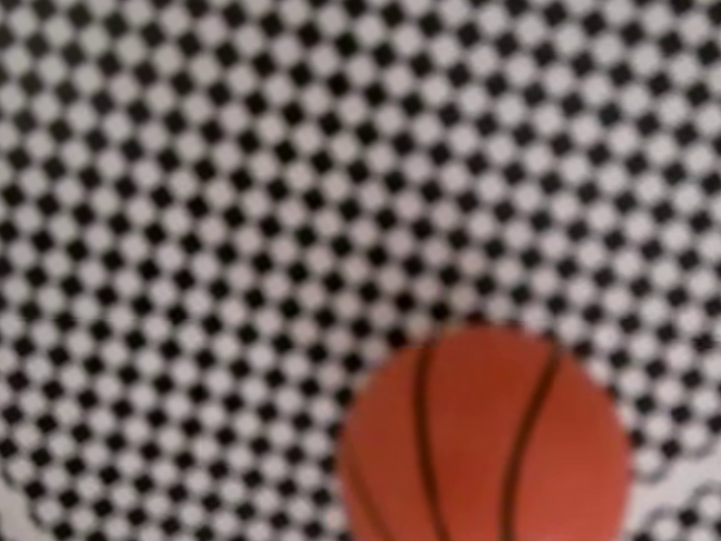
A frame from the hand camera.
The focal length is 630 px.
**Question:** Is the spot at pixel [8, 4] nearer the camera than the spot at pixel [556, 402], or is it the reverse?
**Answer:** spot at pixel [556, 402]

**Question:** Has the spot at pixel [241, 525] got more than 35 cm of space between it and the camera?
**Answer:** No.

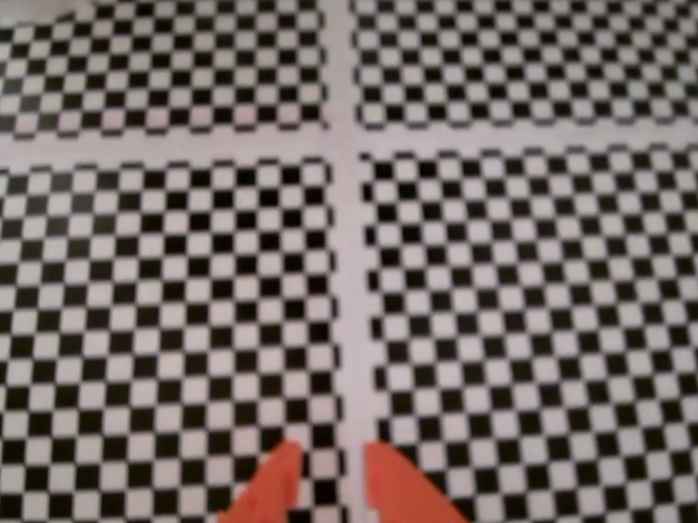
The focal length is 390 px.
**Question:** Has the spot at pixel [102, 185] got more than 5 cm of space between it and the camera?
**Answer:** Yes.

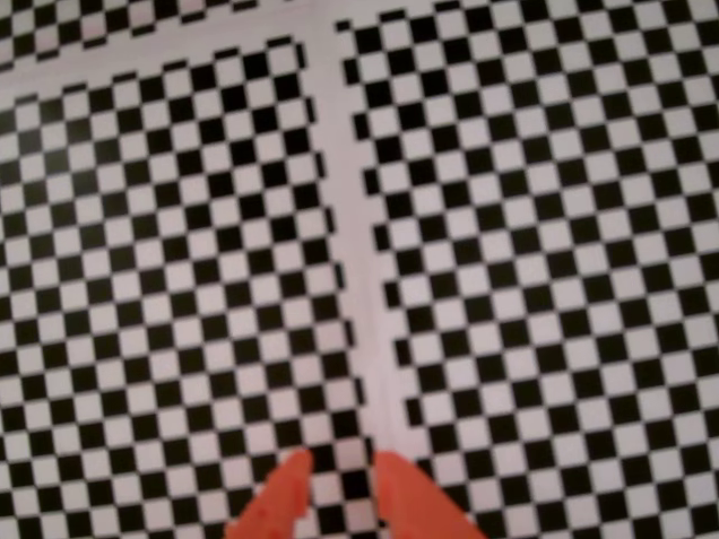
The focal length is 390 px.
**Question:** Has the spot at pixel [488, 70] got more than 22 cm of space between it and the camera?
**Answer:** No.

